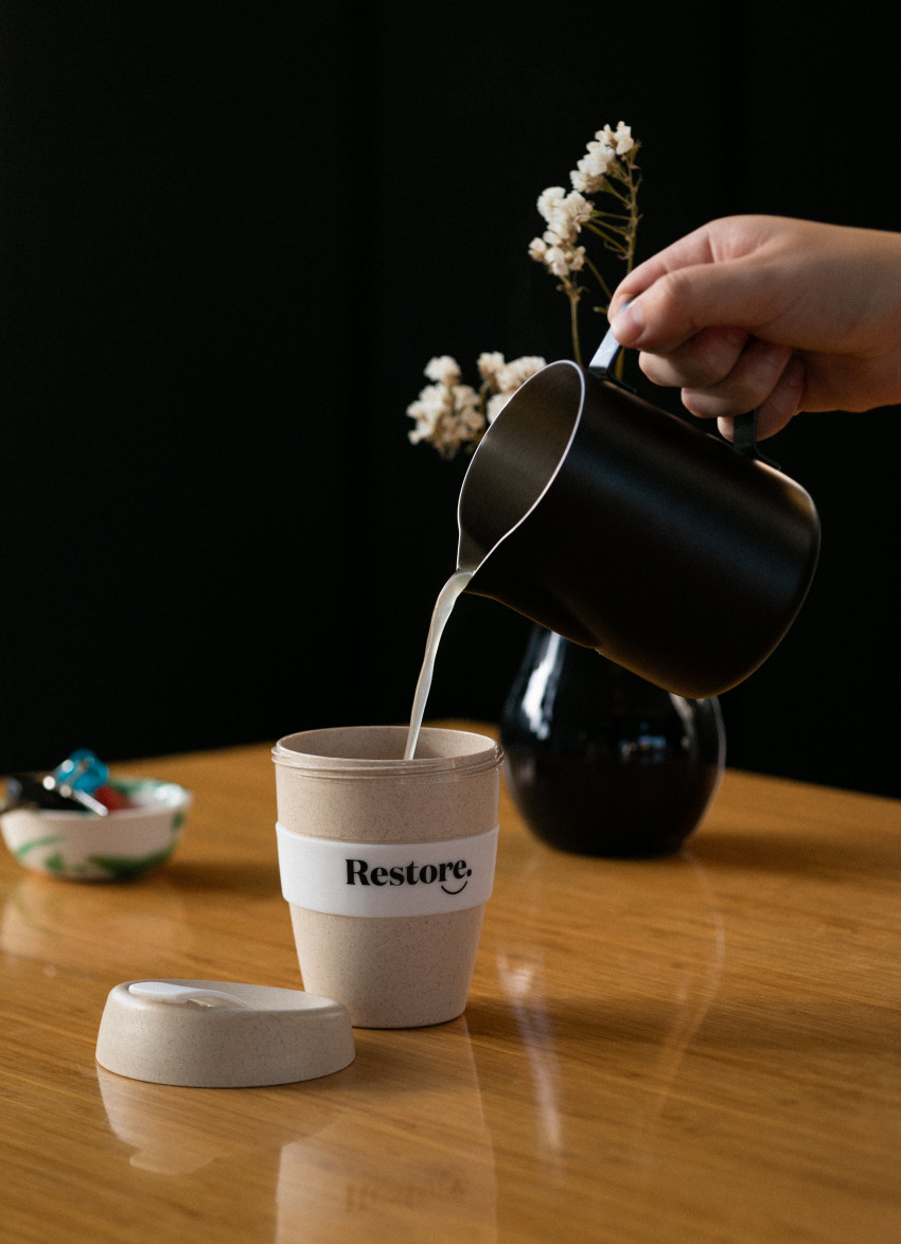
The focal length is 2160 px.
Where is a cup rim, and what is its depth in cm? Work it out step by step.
Location: (380, 748)
Opposite edges: (272, 750), (501, 752)
Apparent size = sqrt((501 - 272)^2 + (752 - 750)^2) = 229 px
Actual size ≈ 8.8 cm
Distance = focal length * actual size / apparent size = 2160 * 8.8 / 229 = 83.0 cm
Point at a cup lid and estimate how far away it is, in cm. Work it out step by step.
Location: (221, 1034)
Opposite edges: (99, 1031), (352, 1038)
Apparent size = sqrt((352 - 99)^2 + (1038 - 1031)^2) = 253 px
Actual size ≈ 8.8 cm
Distance = focal length * actual size / apparent size = 2160 * 8.8 / 253 = 75.1 cm
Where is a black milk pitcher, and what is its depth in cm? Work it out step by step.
Location: (636, 530)
Opposite edges: (481, 441), (793, 620)
Apparent size = sqrt((793 - 481)^2 + (620 - 441)^2) = 360 px
Actual size ≈ 13.0 cm
Distance = focal length * actual size / apparent size = 2160 * 13.0 / 360 = 78.0 cm
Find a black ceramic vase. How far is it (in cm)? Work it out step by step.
Location: (607, 752)
Opposite edges: (515, 683), (698, 822)
Apparent size = sqrt((698 - 515)^2 + (822 - 683)^2) = 230 px
Actual size ≈ 10.9 cm
Distance = focal length * actual size / apparent size = 2160 * 10.9 / 230 = 102.4 cm
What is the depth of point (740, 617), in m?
0.784
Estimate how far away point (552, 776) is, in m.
1.025
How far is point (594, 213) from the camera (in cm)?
98.8
